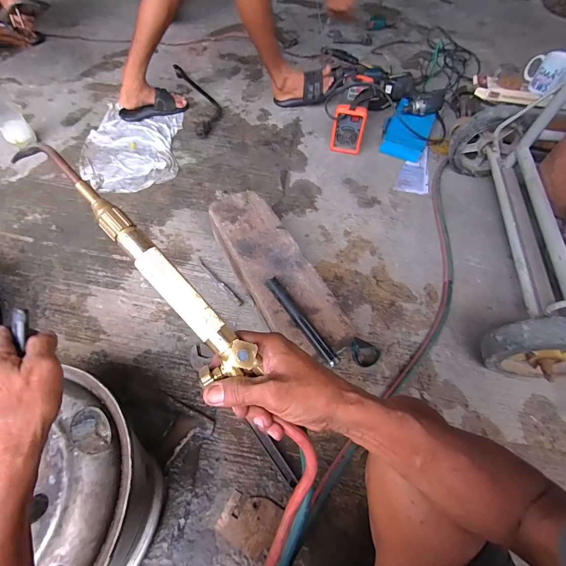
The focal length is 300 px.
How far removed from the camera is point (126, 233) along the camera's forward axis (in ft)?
0.959

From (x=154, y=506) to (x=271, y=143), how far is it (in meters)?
1.189

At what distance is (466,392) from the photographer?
757mm

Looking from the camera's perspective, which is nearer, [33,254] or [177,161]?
[33,254]

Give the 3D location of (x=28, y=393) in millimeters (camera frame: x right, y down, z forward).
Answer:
(-221, 96, 265)

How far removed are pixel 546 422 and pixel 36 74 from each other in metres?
2.369

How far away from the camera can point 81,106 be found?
51.88 inches

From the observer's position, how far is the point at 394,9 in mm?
2068

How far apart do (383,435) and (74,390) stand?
54.1cm

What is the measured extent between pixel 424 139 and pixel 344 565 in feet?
4.293

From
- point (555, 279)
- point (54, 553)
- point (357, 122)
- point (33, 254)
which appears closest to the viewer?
point (54, 553)

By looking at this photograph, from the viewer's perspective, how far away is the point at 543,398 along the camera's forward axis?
757 mm

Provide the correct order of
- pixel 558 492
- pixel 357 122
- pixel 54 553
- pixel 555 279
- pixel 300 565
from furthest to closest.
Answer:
pixel 357 122, pixel 555 279, pixel 300 565, pixel 54 553, pixel 558 492

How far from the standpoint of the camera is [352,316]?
2.768 feet

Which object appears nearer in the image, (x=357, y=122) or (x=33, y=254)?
(x=33, y=254)

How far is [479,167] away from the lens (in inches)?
43.93

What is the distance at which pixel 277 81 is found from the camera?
1.221 metres

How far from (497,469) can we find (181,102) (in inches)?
59.15

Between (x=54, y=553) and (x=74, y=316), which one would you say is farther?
(x=74, y=316)

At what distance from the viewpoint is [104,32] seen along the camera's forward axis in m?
1.659

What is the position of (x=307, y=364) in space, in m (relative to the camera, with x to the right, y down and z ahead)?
(0.023, 0.076, 0.282)

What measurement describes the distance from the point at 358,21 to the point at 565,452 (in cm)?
236.2

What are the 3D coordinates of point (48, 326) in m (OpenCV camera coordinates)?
(-0.638, 0.117, 0.828)
